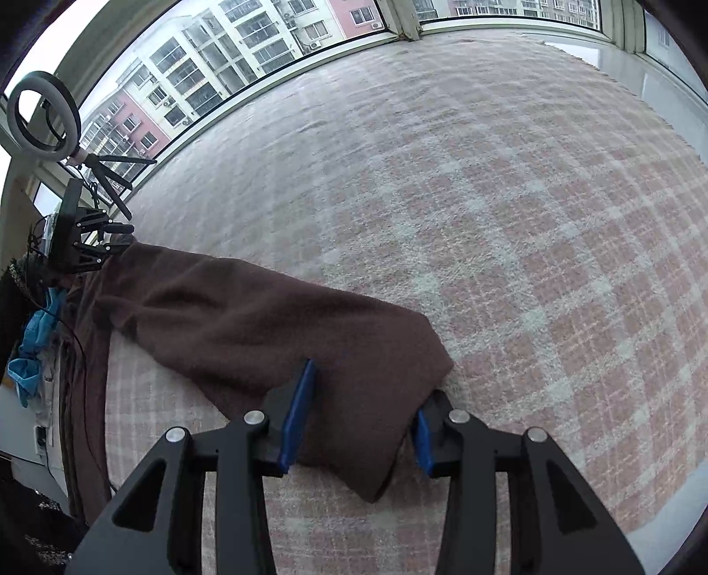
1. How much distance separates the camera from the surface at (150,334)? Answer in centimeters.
18.7 centimeters
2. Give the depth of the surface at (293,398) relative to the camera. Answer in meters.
0.088 meters
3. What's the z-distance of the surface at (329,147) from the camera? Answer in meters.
0.213 meters
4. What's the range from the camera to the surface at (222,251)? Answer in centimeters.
20.5 centimeters
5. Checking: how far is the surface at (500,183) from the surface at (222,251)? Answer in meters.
0.210 meters
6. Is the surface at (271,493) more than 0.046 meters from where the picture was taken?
yep
